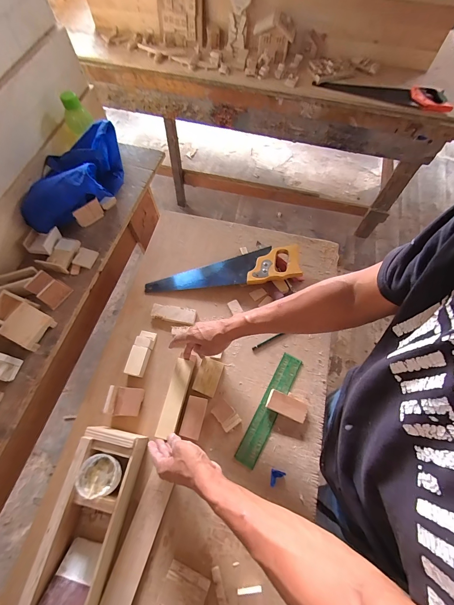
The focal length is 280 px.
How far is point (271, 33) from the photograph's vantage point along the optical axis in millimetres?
1058

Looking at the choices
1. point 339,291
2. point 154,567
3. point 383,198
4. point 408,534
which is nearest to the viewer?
point 408,534

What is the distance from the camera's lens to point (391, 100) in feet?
3.56

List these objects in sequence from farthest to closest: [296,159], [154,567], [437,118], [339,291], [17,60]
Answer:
[296,159]
[437,118]
[17,60]
[154,567]
[339,291]

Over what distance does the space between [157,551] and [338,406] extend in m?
0.43

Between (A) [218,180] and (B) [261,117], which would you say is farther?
(A) [218,180]

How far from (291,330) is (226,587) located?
468 millimetres

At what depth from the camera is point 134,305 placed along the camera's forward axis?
0.70m

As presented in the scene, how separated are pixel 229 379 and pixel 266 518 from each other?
11.79 inches

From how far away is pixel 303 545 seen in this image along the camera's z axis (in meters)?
0.32

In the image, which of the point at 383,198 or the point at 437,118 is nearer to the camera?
the point at 437,118

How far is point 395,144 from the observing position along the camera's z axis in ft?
3.75

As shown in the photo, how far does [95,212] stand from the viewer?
2.519 ft

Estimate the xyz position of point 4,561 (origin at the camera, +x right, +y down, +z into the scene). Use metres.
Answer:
(-0.863, 1.004, 1.067)

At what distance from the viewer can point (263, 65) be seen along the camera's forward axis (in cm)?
110.3

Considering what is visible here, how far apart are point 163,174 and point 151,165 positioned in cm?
91.9

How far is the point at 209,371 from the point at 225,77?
1.16 meters

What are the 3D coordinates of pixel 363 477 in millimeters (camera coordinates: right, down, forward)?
(172, 220, 345)

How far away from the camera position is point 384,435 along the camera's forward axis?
1.005 ft

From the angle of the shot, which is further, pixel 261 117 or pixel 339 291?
pixel 261 117

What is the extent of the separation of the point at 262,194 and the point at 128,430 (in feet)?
4.68

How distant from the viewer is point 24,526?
1.12 metres

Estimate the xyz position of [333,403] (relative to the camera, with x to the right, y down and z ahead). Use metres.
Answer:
(0.235, 0.224, 0.608)
